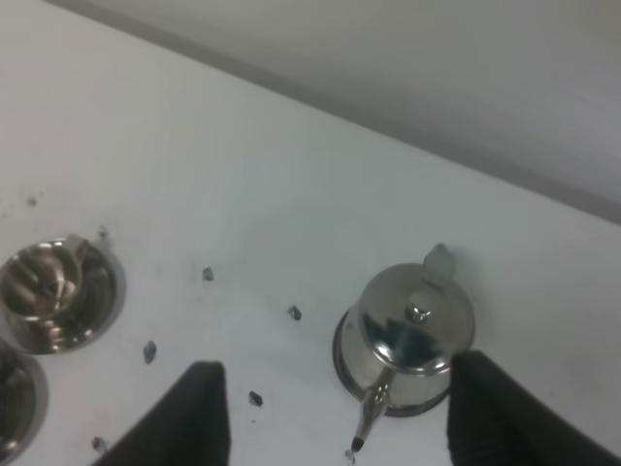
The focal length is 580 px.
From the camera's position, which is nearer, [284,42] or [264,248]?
[264,248]

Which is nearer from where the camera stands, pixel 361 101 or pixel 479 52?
pixel 479 52

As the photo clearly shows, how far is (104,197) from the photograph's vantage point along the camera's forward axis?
19.59 inches

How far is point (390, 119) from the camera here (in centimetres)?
58.9

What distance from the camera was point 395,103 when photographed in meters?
0.57

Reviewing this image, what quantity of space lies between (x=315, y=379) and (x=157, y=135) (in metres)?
0.26

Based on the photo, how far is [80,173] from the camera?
1.665 ft

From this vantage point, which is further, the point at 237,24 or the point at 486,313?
the point at 237,24

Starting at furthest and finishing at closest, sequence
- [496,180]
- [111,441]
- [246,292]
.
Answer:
[496,180] > [246,292] > [111,441]

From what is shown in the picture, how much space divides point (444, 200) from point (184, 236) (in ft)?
0.74

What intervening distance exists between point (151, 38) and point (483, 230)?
40.2 centimetres

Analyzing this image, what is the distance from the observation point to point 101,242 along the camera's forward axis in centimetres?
47.7

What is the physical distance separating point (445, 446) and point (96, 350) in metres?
0.26

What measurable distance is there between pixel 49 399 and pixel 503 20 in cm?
43.1

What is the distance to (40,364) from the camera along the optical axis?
429 mm

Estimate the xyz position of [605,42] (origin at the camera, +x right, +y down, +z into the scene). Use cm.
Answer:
(21.2, -13.8, 41.9)

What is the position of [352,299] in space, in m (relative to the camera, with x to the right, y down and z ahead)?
(0.035, 0.050, 0.463)

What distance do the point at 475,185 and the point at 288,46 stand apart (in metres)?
0.22

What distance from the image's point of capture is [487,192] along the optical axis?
1.694ft

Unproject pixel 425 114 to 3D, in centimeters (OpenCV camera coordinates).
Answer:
(11.2, -11.7, 56.2)

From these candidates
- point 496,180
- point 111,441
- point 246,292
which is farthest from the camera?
point 496,180

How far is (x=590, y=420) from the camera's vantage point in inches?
16.79

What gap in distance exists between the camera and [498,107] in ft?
1.70
